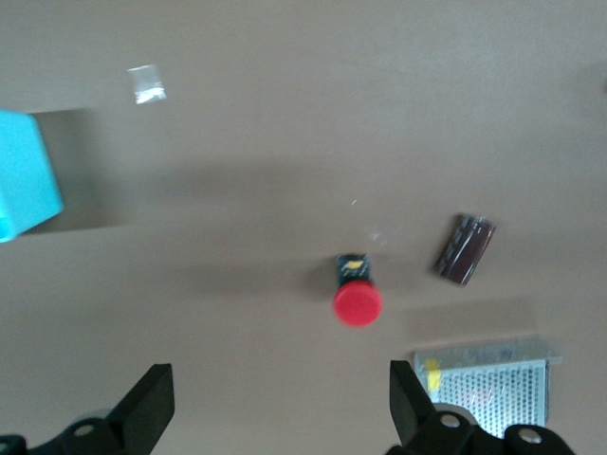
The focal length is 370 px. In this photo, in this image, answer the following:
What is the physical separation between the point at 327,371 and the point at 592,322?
27.6 cm

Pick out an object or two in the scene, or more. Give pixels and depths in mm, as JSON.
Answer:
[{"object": "red button", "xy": [358, 302], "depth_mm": 292}]

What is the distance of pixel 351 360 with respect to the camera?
1.298ft

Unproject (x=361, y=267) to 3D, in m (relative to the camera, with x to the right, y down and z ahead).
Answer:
(0.049, 0.032, 0.323)

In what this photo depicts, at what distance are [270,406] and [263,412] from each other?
0.043 feet

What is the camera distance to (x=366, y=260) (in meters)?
0.343

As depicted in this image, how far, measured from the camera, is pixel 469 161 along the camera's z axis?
13.01 inches

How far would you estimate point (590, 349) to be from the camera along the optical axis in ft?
1.245

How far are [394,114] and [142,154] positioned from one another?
232 mm

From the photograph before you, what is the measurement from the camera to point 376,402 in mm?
410

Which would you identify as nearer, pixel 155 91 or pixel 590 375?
pixel 155 91

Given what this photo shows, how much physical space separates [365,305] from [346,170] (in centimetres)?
12.4

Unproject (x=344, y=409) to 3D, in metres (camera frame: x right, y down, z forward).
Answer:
(0.043, 0.202, 0.414)

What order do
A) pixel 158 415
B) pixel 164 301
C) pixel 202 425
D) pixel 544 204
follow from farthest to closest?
pixel 202 425 → pixel 164 301 → pixel 544 204 → pixel 158 415

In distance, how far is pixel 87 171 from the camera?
347 millimetres

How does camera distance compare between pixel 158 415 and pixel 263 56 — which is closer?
pixel 158 415

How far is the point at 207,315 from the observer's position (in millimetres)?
386

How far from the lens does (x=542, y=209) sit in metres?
0.340
